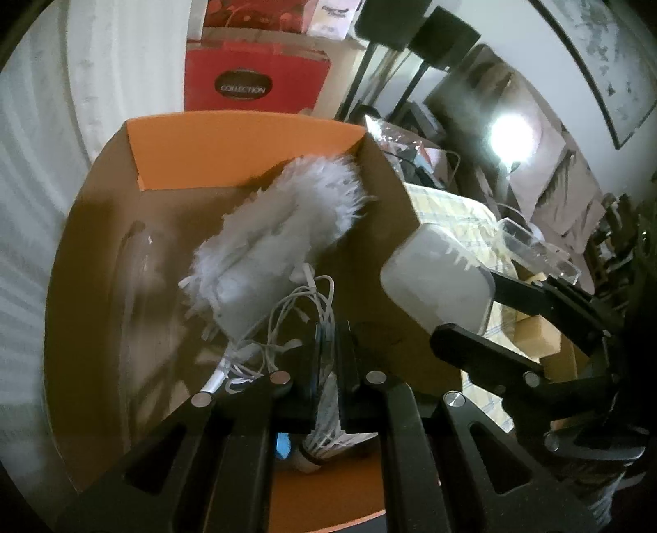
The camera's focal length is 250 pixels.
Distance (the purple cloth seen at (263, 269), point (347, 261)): Purple cloth not visible
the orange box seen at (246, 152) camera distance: 21 cm
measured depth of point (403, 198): 20 cm
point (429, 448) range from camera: 5 cm
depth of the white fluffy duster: 18 cm
